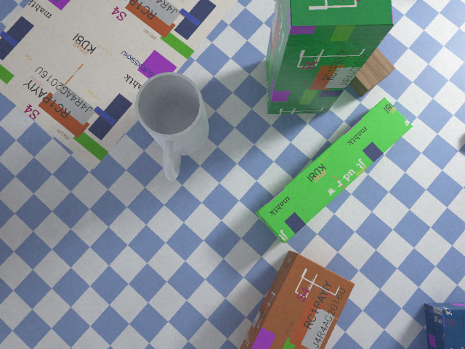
Pick the nearer of the box at pixel <320, 50> and the point at <180, 90>.
Answer:
Going with the box at pixel <320, 50>.
What is the distance between the point at <44, 26> and the box at pixel <320, 50>, measured point to point?
Answer:
It comes to 37.7 centimeters.
does the point at <157, 1> sit further than 100 centimeters away from the lens
Return a boolean.
Answer:
false
